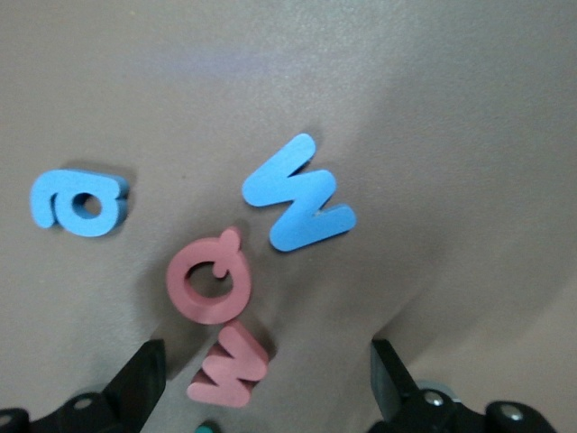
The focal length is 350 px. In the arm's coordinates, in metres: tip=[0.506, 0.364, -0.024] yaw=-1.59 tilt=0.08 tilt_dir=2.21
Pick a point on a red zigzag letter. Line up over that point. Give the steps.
Red zigzag letter: at (235, 364)
Where the gripper would land: (267, 344)
Error right in the picture ≈ -0.009 m
Error up in the picture ≈ 0.006 m, ignoring height (the point only appears below the landing spot because of the viewpoint)
Picture right, in the arm's axes = (cos(yaw), sin(yaw)) = (cos(-1.59), sin(-1.59)) = (-0.019, -1.000)
Picture up, in the arm's axes = (-sin(yaw), cos(yaw)) = (1.000, -0.019)
Move = error right * picture right + error up * picture up = -0.009 * (-0.019, -1.000) + 0.006 * (1.000, -0.019) = (0.006, 0.009) m
New position = tip + move = (0.506, 0.364) + (0.006, 0.009) = (0.512, 0.373) m
Distance to move = sqrt(0.006^2 + 0.009^2) = 0.011 m
Lined up before the move (within 0.02 m)? 0.011 < 0.02, so yes
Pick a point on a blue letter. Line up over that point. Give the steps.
Blue letter: at (305, 225)
Where the gripper would land: (267, 344)
Error right in the picture ≈ 0.018 m
Error up in the picture ≈ 0.061 m
Picture right, in the arm's axes = (cos(yaw), sin(yaw)) = (cos(-1.59), sin(-1.59)) = (-0.019, -1.000)
Picture up, in the arm's axes = (-sin(yaw), cos(yaw)) = (1.000, -0.019)
Move = error right * picture right + error up * picture up = 0.018 * (-0.019, -1.000) + 0.061 * (1.000, -0.019) = (0.061, -0.019) m
New position = tip + move = (0.506, 0.364) + (0.061, -0.019) = (0.567, 0.345) m
Distance to move = sqrt(0.061^2 + (-0.019)^2) = 0.064 m
Lined up before the move (within 0.02 m)? 0.064 >= 0.02, so no
